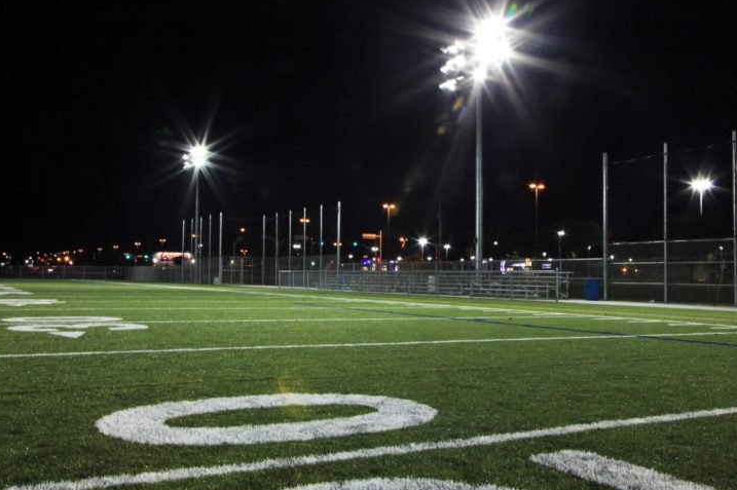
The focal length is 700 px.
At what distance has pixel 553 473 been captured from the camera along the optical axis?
285 centimetres

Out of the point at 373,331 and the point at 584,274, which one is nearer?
the point at 373,331

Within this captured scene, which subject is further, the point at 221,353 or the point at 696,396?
the point at 221,353

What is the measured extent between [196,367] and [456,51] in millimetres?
20751

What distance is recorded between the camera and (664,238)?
22601mm

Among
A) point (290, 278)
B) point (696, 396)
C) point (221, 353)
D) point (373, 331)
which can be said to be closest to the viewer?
point (696, 396)

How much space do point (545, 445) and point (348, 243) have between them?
65959 mm

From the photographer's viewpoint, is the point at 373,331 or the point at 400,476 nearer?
the point at 400,476

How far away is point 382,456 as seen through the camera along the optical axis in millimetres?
3062

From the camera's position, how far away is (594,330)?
1010cm

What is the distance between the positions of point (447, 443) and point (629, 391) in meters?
2.04

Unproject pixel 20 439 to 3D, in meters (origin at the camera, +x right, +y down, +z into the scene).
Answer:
(-1.64, 0.91, 3.28)

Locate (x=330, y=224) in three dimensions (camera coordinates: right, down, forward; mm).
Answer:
(-2300, -1239, 42217)

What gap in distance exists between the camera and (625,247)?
2388cm

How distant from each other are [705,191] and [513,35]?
14549 mm

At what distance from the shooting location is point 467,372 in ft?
18.4

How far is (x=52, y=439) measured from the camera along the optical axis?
329 cm

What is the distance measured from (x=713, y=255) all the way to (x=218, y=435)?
21235mm

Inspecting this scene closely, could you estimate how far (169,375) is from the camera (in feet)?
17.3

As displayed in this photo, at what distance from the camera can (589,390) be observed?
15.8 feet

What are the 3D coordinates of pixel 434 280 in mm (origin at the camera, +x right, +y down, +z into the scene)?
(2699, 1479, 28674)

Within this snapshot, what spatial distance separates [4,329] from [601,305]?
1578 centimetres

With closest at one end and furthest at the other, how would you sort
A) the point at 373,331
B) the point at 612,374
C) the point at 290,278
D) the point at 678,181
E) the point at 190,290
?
the point at 612,374 < the point at 373,331 < the point at 678,181 < the point at 190,290 < the point at 290,278
